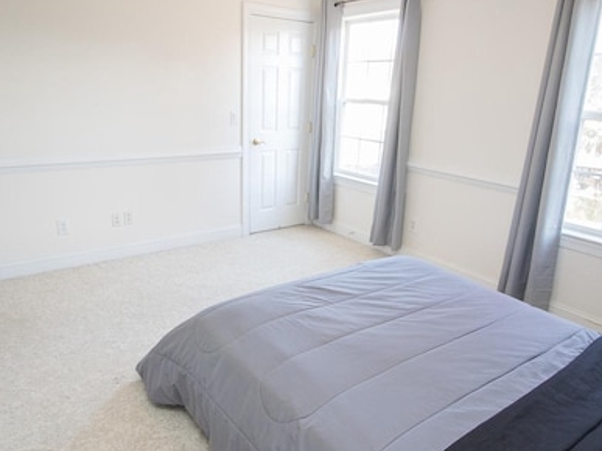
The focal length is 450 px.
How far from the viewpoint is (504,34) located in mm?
3111

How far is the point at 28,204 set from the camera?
3.35 meters

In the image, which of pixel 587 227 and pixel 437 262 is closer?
pixel 587 227

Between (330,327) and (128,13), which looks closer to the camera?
(330,327)

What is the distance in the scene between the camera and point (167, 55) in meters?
3.72

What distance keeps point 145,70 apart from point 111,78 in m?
0.28

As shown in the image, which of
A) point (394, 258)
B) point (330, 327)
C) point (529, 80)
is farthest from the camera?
point (529, 80)

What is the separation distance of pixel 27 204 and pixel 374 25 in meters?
3.28

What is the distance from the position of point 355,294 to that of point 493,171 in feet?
6.00

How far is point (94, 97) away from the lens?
3456 mm

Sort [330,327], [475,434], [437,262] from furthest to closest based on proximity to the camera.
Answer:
[437,262] → [330,327] → [475,434]

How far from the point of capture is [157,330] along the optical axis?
9.11 feet

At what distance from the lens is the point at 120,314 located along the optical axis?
2932mm

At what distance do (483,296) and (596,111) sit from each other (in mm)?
1560

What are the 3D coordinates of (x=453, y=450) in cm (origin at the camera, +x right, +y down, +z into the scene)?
(40, 59, 119)

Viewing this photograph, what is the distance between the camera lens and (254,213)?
459 centimetres

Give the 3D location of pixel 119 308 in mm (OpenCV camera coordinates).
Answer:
(-1220, 557, 3008)

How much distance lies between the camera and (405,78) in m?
3.68

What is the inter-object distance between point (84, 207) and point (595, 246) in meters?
3.66

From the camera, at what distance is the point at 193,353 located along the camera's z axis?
1.85 meters

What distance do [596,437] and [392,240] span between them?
2841mm

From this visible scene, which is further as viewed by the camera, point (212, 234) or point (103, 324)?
point (212, 234)

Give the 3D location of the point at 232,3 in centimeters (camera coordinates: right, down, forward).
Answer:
(-60, -194, 394)
